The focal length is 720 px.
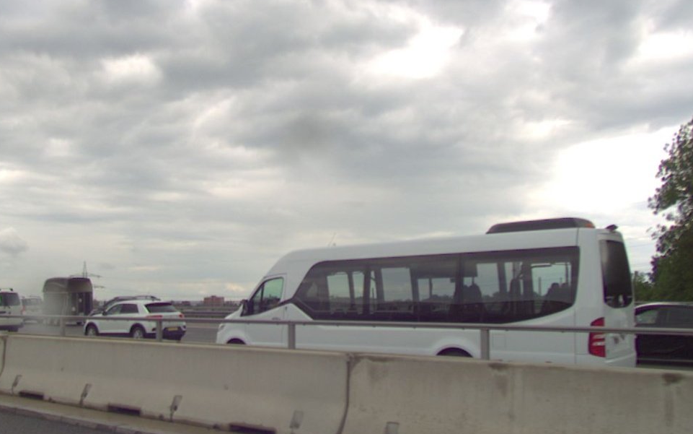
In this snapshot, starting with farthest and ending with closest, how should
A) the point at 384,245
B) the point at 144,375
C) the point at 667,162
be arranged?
the point at 667,162 > the point at 384,245 > the point at 144,375

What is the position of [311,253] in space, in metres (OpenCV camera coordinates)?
(-0.72, 0.72, 14.54)

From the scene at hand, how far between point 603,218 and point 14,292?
2541cm

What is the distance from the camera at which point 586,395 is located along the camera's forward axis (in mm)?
5357

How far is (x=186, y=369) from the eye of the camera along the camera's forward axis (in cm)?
758

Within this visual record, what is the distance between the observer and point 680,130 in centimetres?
5674

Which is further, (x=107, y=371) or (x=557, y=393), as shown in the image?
(x=107, y=371)

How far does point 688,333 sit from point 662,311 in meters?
4.78

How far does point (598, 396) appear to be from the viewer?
17.4 ft

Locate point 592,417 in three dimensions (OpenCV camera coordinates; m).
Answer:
(1.71, 1.38, 5.32)

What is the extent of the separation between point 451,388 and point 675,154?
56.9 metres

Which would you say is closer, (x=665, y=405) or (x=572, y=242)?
(x=665, y=405)

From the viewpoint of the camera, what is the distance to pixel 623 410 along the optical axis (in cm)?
521

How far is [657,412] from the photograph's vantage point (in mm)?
5099

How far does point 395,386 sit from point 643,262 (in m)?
6.52

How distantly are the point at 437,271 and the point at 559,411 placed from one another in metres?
9.38

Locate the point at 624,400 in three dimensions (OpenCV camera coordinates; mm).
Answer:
(1889, 1240, 5226)

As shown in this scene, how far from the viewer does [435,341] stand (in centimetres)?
1268

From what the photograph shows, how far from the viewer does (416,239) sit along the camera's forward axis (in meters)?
13.3

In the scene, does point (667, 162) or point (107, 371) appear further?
point (667, 162)

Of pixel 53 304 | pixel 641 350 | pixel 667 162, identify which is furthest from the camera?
pixel 667 162

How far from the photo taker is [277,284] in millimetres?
14875

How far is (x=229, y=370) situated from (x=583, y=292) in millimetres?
6422
